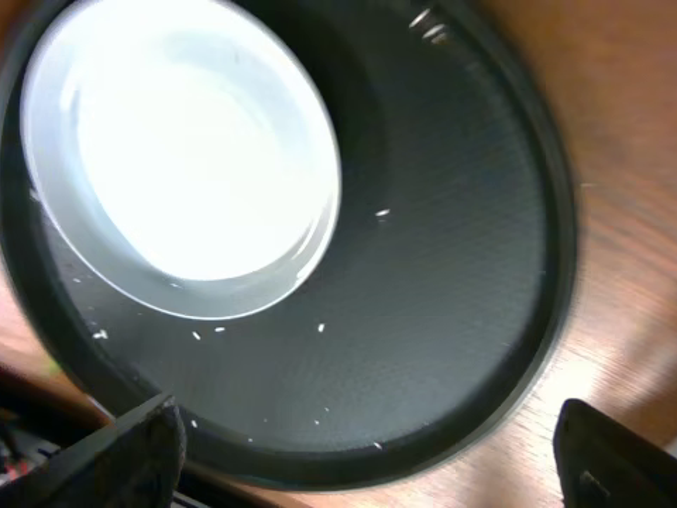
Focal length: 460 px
Need the closer of the round black tray at (450, 282) and point (611, 130) to the camera. -> point (611, 130)
Is point (529, 247) less than 100 millimeters out from the lens? Yes or no? -> No
Work out whether point (604, 477) or point (547, 273) is the more distant one. -> point (547, 273)
How far back from the lens is point (186, 281)? Give it in mm. -> 311
dist point (611, 130) to point (320, 385)? Give it in mm. -> 239
Estimate how far from the lens point (443, 291) is. Give it in mm. -> 279
